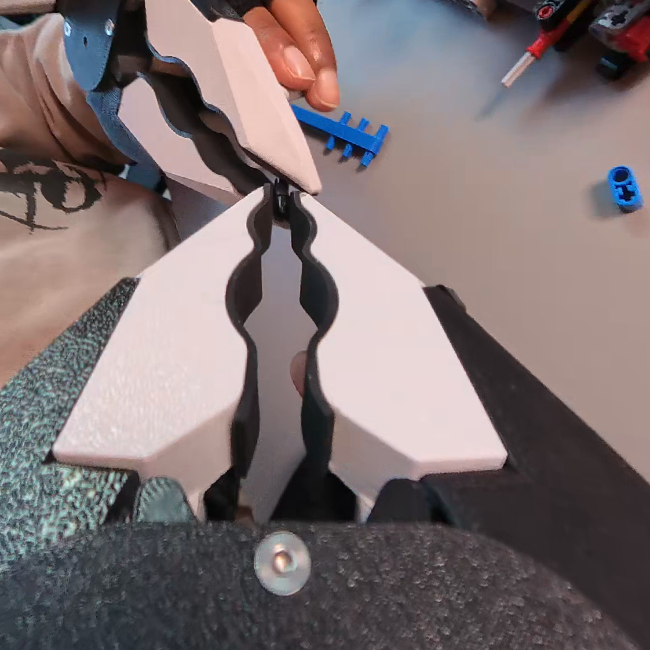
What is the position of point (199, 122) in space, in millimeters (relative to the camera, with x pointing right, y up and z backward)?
(-50, 79, -167)

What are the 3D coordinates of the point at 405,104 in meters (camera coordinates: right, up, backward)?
(0.043, 0.120, -0.239)

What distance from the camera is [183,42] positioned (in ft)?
0.471

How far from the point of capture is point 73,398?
7.2 cm

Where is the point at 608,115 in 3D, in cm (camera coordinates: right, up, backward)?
(10.9, 8.2, -17.8)

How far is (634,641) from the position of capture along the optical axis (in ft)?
0.189

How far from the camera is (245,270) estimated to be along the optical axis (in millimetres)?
98

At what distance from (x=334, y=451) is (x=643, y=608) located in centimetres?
3.9

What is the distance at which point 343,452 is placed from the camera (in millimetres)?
77

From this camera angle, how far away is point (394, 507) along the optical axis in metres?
0.064

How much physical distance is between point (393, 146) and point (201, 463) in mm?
212

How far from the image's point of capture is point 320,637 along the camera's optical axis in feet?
0.168

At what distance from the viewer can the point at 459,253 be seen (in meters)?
0.211

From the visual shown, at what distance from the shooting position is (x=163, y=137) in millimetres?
166

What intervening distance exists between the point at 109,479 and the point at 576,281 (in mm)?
171
